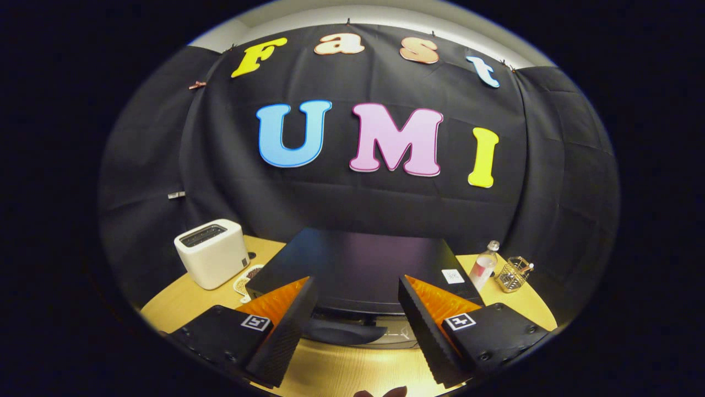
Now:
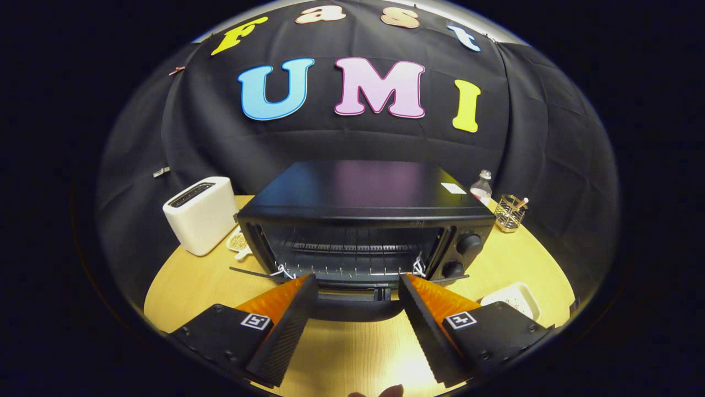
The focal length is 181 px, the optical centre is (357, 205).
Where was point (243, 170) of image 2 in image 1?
[257, 214]
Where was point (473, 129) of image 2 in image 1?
[489, 184]
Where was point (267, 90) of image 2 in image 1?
[284, 134]
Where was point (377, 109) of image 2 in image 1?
[391, 166]
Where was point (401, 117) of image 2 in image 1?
[416, 175]
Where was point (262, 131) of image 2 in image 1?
[278, 177]
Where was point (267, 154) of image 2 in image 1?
[280, 201]
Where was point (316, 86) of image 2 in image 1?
[333, 133]
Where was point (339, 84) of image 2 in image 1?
[355, 135]
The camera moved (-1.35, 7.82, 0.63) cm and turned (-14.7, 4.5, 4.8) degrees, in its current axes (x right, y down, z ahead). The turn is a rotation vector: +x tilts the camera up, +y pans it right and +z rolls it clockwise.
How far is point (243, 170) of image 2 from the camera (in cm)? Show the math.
Match in image 1: (257, 214)
Lens distortion: too large to triangulate
Depth ≈ 68.4 cm
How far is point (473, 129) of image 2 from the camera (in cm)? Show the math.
Match in image 1: (489, 184)
Lens distortion: too large to triangulate
Depth ≈ 65.3 cm
